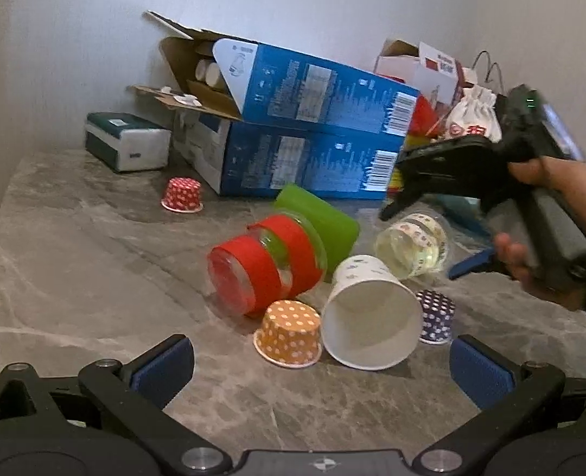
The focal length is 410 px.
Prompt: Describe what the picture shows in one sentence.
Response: Several colourful cup-like objects lie on a grey surface in front of cardboard boxes, with a black device at the right and an open gripper at the bottom.

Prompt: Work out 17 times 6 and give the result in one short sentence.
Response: 17 times 6 is 102.

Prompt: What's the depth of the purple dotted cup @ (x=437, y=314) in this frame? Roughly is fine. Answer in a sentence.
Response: It's 32 cm away.

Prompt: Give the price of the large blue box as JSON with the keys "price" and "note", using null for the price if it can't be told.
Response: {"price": null, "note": "The price of the box can't be told from the photo."}

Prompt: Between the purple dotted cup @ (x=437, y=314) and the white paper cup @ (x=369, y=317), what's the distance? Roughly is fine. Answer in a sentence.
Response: They're about 9 cm apart.

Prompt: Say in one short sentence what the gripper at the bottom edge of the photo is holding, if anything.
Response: The gripper at the bottom edge is open and isn't holding anything.

